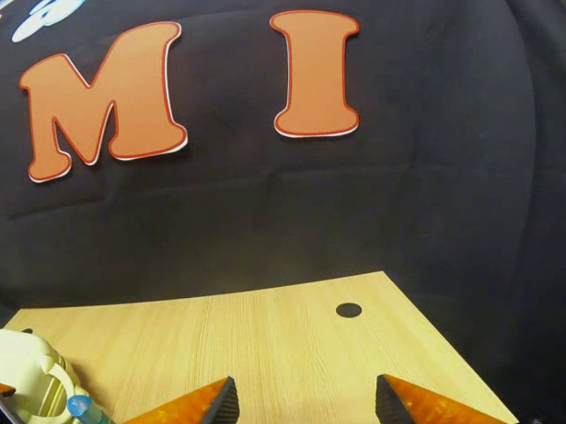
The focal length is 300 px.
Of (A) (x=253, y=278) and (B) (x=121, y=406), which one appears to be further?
(A) (x=253, y=278)

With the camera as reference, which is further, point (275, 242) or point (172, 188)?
point (275, 242)

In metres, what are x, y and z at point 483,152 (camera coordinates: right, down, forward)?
(0.446, -0.172, 0.550)

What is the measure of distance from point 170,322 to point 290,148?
465mm

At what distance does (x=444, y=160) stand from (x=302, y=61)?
387 millimetres

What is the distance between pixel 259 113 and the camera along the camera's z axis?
19.55 inches

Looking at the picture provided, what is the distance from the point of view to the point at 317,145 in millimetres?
539

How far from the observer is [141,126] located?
46.2 cm

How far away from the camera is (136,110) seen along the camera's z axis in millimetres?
447

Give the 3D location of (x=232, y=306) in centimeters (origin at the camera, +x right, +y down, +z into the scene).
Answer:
(-11.1, 22.9, 60.3)

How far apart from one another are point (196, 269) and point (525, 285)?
2.516 ft

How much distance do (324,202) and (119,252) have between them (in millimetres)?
449

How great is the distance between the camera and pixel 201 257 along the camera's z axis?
1.964 ft

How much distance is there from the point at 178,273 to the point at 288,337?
0.943ft

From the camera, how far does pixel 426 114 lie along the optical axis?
541mm

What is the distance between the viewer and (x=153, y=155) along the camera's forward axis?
0.491m

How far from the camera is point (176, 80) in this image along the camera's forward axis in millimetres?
442

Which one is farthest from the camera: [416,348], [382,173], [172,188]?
[382,173]

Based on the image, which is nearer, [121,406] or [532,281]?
[121,406]

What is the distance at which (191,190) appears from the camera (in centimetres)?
53.5

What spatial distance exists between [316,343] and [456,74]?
26.96 inches

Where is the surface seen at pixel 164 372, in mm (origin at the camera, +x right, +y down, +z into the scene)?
(-209, 301, 406)

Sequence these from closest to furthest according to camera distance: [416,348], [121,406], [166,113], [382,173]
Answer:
[121,406], [416,348], [166,113], [382,173]
